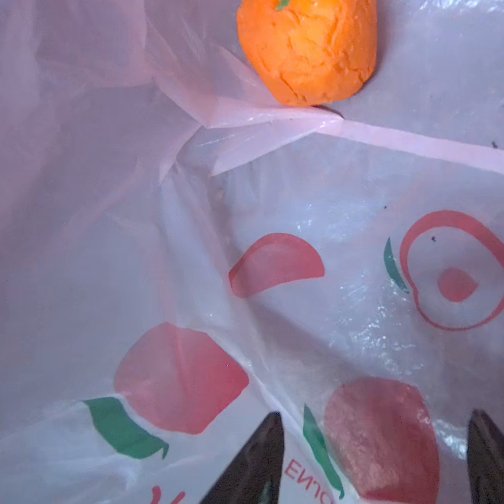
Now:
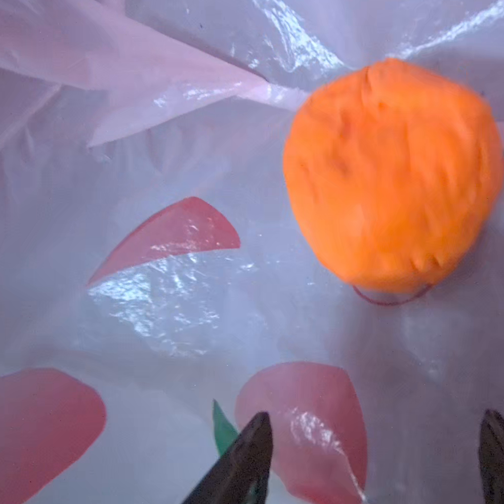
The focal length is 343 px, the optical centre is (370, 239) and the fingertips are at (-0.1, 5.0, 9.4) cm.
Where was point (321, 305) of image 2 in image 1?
[389, 327]
